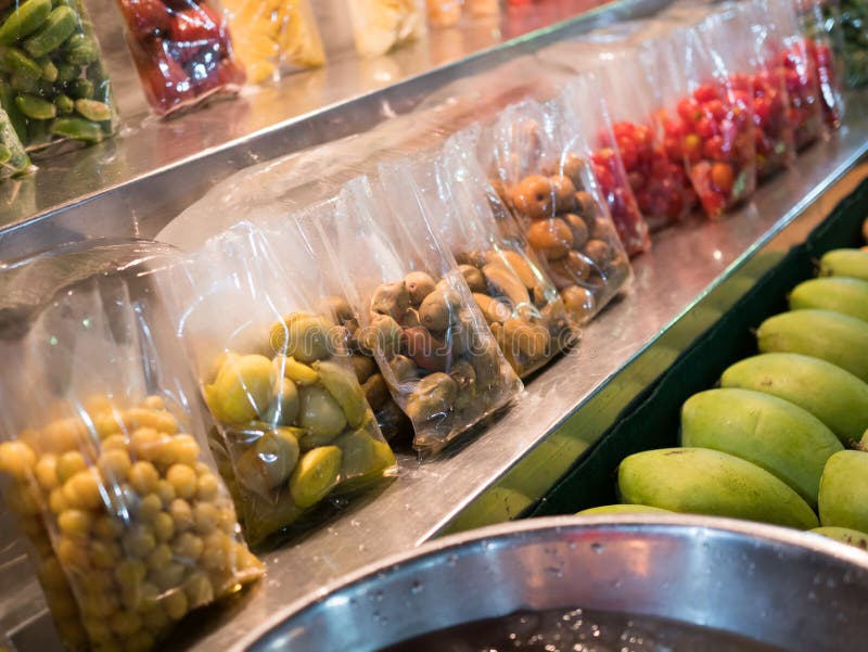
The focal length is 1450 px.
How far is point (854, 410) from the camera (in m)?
1.249
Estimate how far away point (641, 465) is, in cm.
117.7
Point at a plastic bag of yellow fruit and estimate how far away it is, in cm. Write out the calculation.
Location: (276, 379)
Opposite edges: (230, 229), (317, 509)
Size in pixels = √((317 - 230)² + (509 - 229)²) = 293 px
Real size ≈ 21.3 cm
Distance = focal length × real size / size in pixels = 1450 × 21.3 / 293 = 105.4 cm
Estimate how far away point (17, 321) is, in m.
0.958
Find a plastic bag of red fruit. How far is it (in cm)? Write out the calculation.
Location: (704, 116)
Opposite edges: (669, 25), (735, 205)
Size in pixels = √((735 - 669)² + (205 - 25)²) = 192 px
Real size ≈ 21.7 cm
Distance = focal length × real size / size in pixels = 1450 × 21.7 / 192 = 163.9 cm
